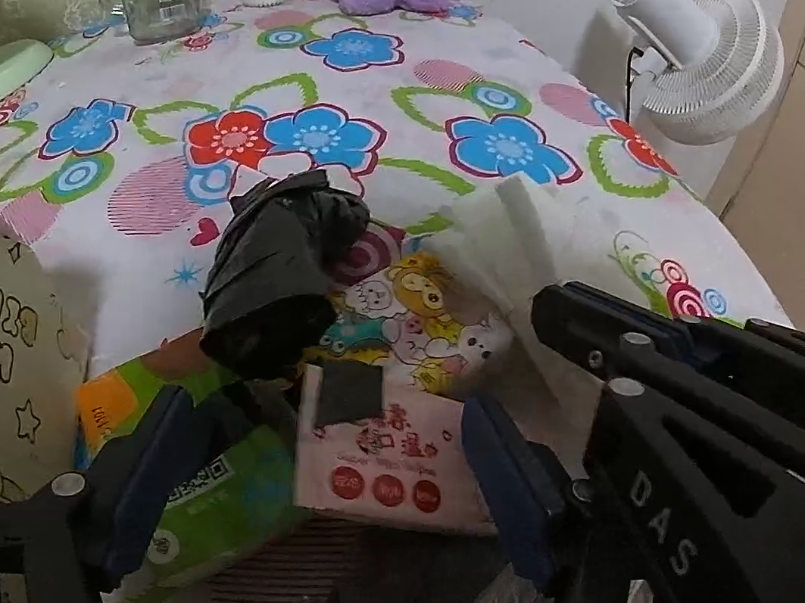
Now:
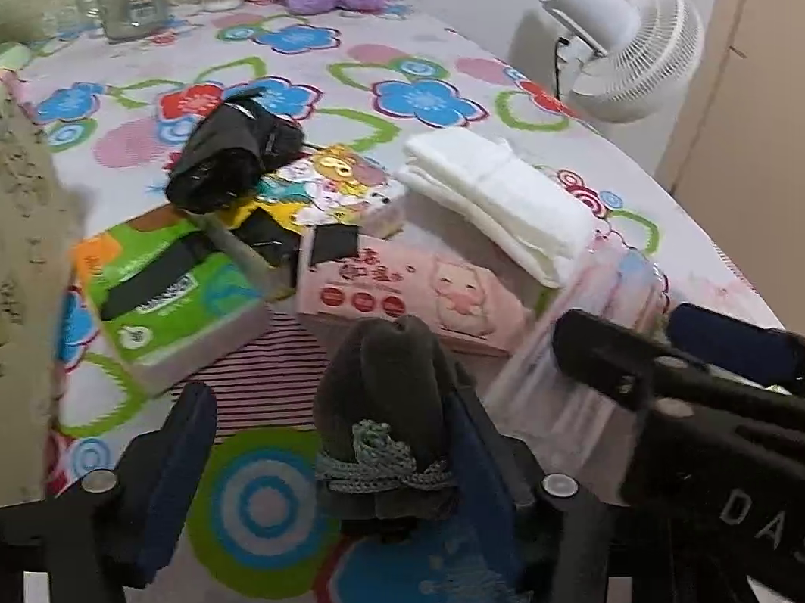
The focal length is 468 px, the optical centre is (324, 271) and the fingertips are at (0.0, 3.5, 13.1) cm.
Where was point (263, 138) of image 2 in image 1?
[327, 247]
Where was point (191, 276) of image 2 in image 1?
[226, 459]
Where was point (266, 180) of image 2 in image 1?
[335, 318]
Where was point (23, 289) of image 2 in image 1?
[13, 471]
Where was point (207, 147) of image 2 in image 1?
[258, 283]
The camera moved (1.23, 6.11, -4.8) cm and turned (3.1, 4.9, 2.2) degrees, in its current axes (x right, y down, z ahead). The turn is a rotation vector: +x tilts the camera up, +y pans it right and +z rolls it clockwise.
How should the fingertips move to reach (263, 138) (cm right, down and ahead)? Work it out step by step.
Match in image 1: (327, 247)
Lens distortion: small
Without the rotation = (327, 247) rotated by (-3.1, -4.9, -2.2) degrees = (286, 273)
Shift in y = 273 - 138 = 135 px
Pixels from centre = 273 - 271 = 2 px
Depth = (focal length × move down - pixels from centre × move ahead) / shift = (468 × 6.11 - 2 × (-4.8)) / 135 = (2859.48 - (-9.6)) / 135 = 2869.08 / 135 = 21.3 cm
Right of the camera ≈ -2.8 cm
Down from the camera ≈ -6.3 cm
Offset = (right, down, depth) - fingertips = (-2.8, -6.3, 21.3) - (0.0, 3.5, 13.1) = (-2.8, -9.8, 8.2) cm
Would closing now pinch that exact spot? no
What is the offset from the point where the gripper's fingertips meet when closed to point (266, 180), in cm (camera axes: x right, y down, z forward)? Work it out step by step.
Match in image 1: (335, 318)
Lens distortion: small
Without the rotation = (335, 318) rotated by (-3.1, -4.9, -2.2) degrees = (297, 344)
Shift in y = 344 - 180 = 164 px
Pixels from centre = 344 - 271 = 73 px
Depth = (focal length × move down - pixels from centre × move ahead) / shift = (468 × 6.11 - 73 × (-4.8)) / 164 = (2859.48 - (-350.4)) / 164 = 3209.88 / 164 = 19.6 cm
Right of the camera = (x - centre x) × depth / focal length = (266 - 324) × 19.6 / 468 = -2.4 cm
Down from the camera = (y - centre y) × depth / focal length = (180 - 271) × 19.6 / 468 = -3.8 cm
Offset = (right, down, depth) - fingertips = (-2.4, -3.8, 19.6) - (0.0, 3.5, 13.1) = (-2.4, -7.3, 6.5) cm
Would closing now pinch that exact spot? no
